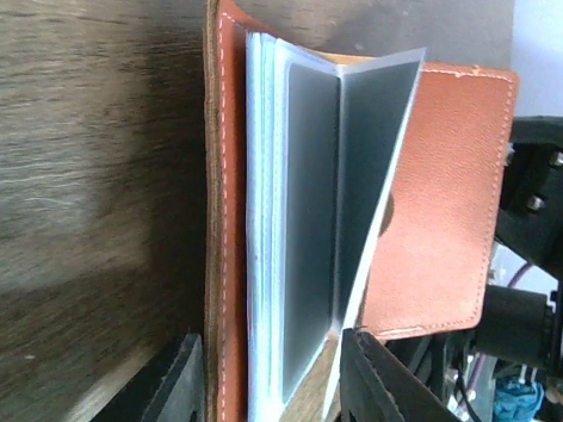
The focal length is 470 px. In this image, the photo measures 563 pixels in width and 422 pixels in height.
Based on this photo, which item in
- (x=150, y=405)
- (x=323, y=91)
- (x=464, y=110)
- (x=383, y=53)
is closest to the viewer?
(x=150, y=405)

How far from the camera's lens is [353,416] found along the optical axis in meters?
0.08

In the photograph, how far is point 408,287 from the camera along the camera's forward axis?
6.82 inches

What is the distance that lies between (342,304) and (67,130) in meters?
0.09

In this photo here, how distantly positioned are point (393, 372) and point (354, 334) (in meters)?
0.02

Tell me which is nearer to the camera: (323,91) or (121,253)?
(121,253)

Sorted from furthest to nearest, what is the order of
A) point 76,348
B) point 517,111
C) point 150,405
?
1. point 517,111
2. point 76,348
3. point 150,405

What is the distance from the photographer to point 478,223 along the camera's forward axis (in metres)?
0.18

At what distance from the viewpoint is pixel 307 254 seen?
118 mm

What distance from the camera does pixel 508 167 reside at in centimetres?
22.5

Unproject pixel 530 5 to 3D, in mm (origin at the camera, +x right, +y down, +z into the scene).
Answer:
(314, -260, 582)

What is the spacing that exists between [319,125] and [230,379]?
0.06m

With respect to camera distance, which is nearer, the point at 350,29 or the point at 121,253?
the point at 121,253

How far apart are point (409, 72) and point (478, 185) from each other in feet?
0.23

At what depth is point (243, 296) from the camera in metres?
0.10

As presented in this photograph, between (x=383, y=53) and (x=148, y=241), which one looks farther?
(x=383, y=53)

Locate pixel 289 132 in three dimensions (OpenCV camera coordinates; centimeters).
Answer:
(0.2, -1.8, 10.4)

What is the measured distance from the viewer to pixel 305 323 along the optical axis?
122 millimetres

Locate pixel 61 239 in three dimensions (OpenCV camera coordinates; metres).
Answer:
(-0.040, 0.005, 0.084)

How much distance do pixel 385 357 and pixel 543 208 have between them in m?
0.15

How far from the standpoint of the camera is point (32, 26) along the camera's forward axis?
7.4cm

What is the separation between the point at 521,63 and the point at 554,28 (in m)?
0.05

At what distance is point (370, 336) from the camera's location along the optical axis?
89mm
